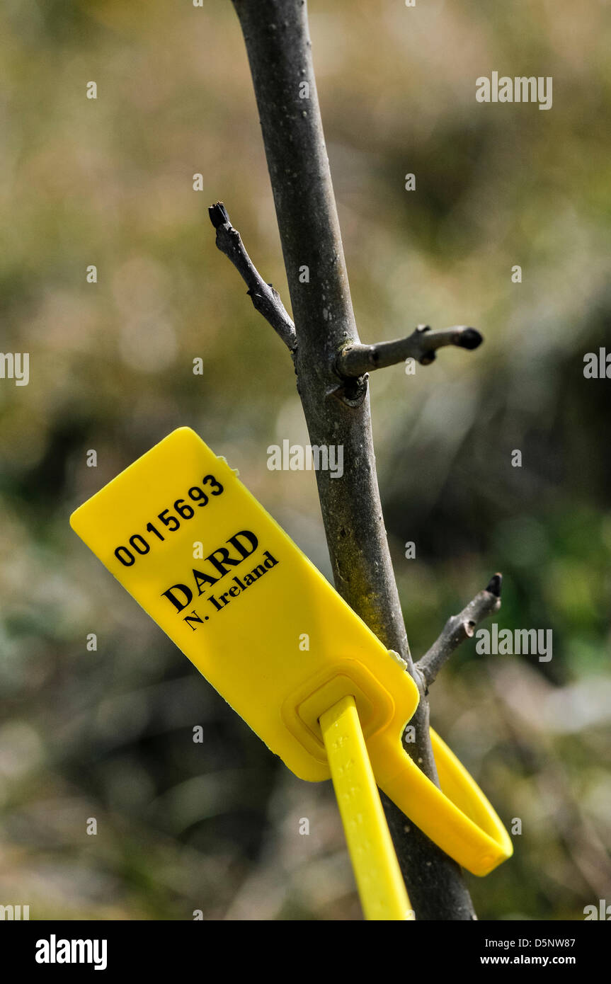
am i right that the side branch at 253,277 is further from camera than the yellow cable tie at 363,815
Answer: Yes
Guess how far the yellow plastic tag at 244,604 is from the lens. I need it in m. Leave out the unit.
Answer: 0.138
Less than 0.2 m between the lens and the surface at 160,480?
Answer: Yes
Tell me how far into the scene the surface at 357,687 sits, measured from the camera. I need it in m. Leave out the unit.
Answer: 0.138
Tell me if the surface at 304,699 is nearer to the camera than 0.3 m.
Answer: Yes
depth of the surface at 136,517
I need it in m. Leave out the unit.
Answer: 0.137
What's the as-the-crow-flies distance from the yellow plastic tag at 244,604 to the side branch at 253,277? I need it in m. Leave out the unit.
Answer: 0.048
